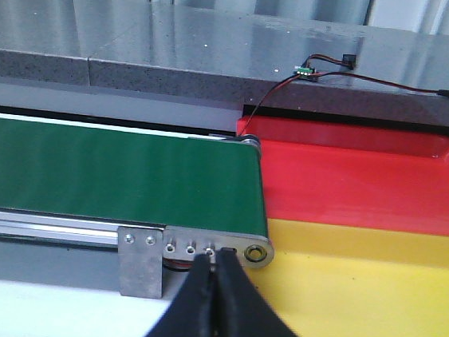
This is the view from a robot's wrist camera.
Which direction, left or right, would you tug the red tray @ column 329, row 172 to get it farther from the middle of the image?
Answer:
Right
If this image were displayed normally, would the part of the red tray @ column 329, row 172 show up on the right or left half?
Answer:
Right
